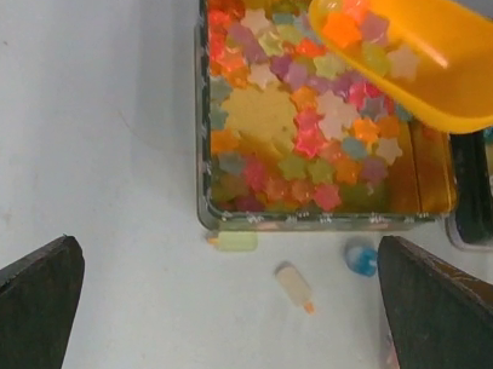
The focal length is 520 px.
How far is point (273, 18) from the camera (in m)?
0.400
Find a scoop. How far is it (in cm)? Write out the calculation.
Position in the image: (473, 82)
Edge pixels: (437, 129), (491, 20)
Size in the image = √((491 − 437)² + (129 − 20)²) = 122 px
True size ≈ 6.3 cm
Depth = focal length × true size ÷ size in the image = 520 × 6.3 ÷ 122 = 26.9 cm
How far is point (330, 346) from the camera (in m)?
0.358
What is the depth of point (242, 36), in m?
0.393
